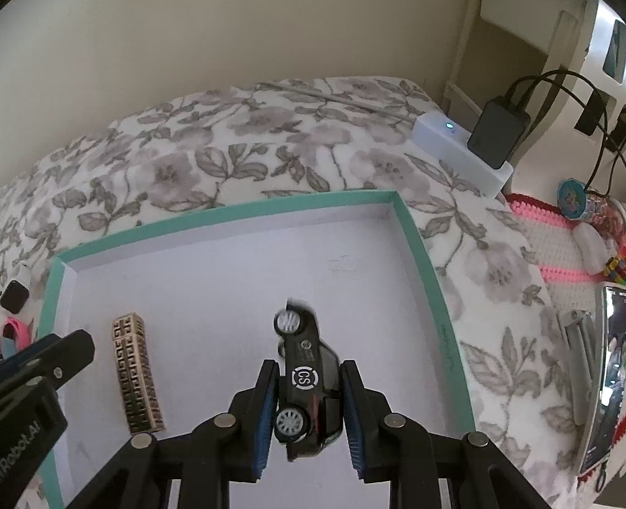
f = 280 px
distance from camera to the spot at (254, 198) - 226 millimetres
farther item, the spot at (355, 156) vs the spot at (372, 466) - the spot at (355, 156)
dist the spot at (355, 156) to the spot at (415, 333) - 170 millimetres
